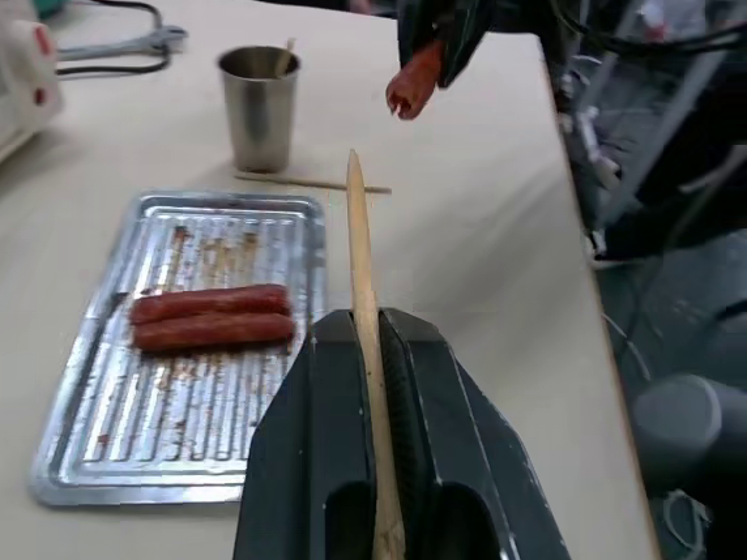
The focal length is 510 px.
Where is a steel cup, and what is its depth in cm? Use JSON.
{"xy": [257, 107], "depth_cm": 37.0}
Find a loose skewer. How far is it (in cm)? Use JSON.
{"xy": [310, 182], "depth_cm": 41.3}
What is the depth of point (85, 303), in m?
0.305
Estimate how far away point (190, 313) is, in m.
0.287
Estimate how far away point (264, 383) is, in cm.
27.0
